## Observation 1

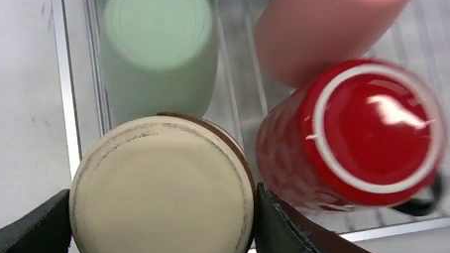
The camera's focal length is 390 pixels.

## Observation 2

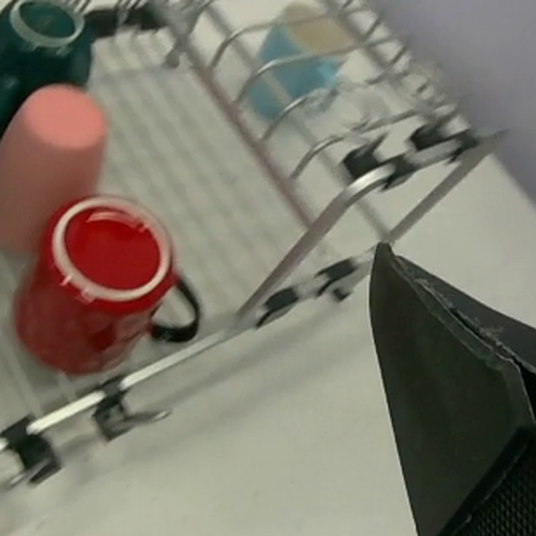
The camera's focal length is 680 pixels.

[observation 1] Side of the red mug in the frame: right.
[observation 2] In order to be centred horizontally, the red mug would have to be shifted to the right.
